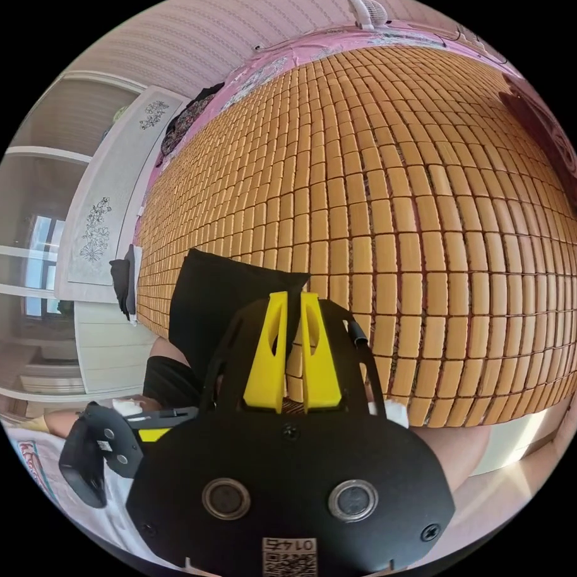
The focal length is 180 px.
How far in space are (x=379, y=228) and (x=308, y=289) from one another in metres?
0.104

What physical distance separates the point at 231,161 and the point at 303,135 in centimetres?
19.2

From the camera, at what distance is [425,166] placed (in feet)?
0.441

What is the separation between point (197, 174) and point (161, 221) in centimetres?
25.6

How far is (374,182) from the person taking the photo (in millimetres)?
167

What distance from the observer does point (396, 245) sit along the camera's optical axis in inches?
6.06

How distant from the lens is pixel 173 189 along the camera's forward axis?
0.533 meters

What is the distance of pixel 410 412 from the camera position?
0.130 metres

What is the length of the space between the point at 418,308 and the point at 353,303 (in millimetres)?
66

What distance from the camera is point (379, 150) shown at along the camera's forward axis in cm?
16.4

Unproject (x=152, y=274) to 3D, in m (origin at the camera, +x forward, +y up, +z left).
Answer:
(0.536, 0.052, 0.495)

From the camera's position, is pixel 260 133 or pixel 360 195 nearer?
pixel 360 195

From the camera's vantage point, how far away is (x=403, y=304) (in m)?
0.147

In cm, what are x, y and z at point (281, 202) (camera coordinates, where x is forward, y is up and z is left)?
(24.0, 12.5, 1.1)

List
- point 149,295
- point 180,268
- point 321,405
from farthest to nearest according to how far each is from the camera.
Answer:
point 149,295 → point 180,268 → point 321,405

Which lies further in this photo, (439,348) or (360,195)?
(360,195)

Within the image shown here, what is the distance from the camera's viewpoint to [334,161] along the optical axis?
0.650 ft

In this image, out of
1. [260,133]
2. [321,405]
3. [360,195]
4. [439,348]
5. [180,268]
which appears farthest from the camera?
[180,268]

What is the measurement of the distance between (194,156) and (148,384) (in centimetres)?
74.5

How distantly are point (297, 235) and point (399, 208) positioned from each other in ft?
0.411

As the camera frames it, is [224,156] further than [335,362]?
Yes

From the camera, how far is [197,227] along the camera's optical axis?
14.30 inches

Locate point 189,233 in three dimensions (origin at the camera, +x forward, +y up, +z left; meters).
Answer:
(0.386, 0.136, 0.242)
